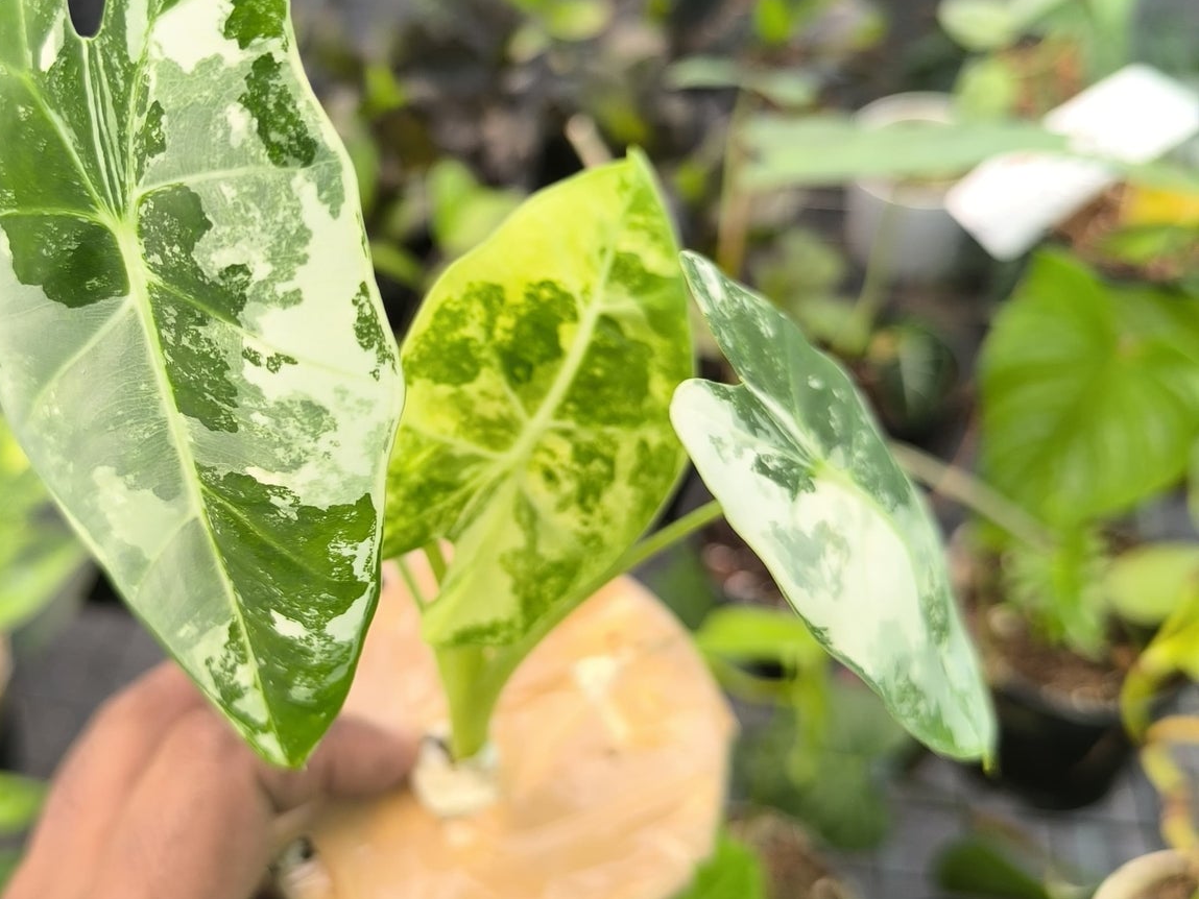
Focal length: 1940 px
| real distance the beige plastic pot @ [536, 814] to the black plastic pot @ [1057, 747] | 343 millimeters |
| the black plastic pot @ [1057, 747]/the beige plastic pot @ [536, 814] closer to camera | the beige plastic pot |
